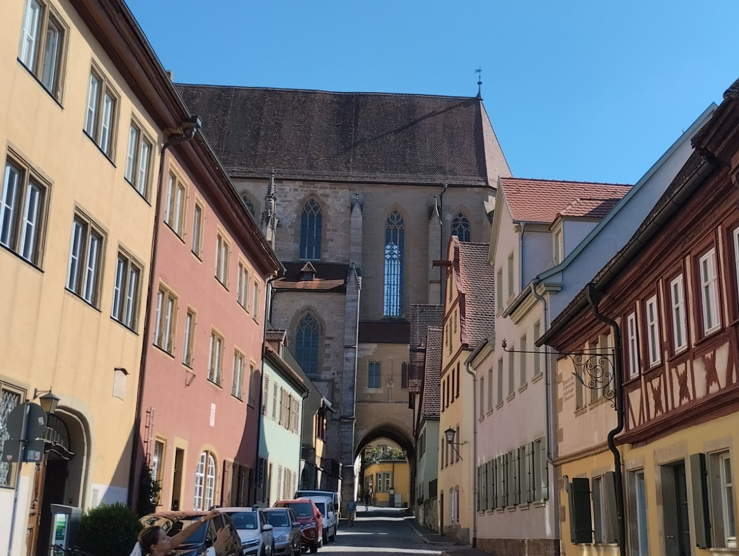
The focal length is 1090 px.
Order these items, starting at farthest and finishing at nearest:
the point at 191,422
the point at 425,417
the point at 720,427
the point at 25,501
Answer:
the point at 425,417, the point at 191,422, the point at 25,501, the point at 720,427

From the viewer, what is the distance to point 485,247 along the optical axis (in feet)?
147

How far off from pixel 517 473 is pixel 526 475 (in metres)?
1.43

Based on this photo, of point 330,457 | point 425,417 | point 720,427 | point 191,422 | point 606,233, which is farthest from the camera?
point 330,457

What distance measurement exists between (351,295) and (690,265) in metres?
53.7

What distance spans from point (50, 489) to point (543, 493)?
10.1 meters

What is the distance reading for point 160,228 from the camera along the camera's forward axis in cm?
2517

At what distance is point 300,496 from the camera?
40386 millimetres

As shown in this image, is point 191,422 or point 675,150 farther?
point 191,422

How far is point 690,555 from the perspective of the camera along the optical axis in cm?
1431

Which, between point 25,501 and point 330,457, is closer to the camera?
point 25,501

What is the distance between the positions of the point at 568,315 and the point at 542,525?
18.8 ft

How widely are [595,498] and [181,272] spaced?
40.3 feet

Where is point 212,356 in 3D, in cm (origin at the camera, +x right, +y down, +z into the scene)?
(-434, 217, 3113)

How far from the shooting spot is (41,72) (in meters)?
18.4

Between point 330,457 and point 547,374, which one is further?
point 330,457

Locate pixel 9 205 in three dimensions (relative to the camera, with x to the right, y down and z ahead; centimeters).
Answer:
(-553, -113, 1735)

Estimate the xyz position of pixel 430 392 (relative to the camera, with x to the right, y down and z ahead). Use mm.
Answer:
(3029, 5635, 54150)

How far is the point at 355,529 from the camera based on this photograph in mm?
54499

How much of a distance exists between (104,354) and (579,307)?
911 cm

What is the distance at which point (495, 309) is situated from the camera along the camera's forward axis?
109 feet

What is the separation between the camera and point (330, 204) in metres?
72.4

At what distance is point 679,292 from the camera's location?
1457 centimetres
